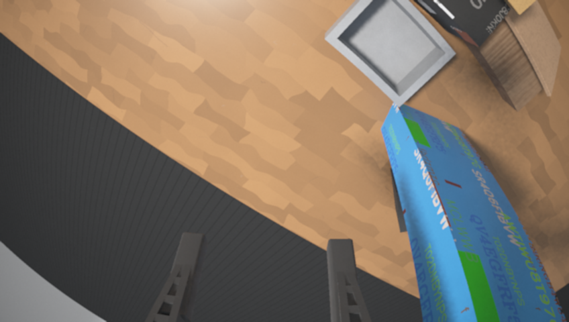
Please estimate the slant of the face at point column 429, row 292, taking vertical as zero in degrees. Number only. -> 0
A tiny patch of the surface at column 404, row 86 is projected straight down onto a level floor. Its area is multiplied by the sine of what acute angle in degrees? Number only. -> 1
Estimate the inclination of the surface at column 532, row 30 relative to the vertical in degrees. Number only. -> 55
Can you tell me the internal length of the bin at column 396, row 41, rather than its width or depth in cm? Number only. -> 7
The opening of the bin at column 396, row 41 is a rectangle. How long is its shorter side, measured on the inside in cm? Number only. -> 6
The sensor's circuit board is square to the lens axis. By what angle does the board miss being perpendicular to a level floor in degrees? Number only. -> 55
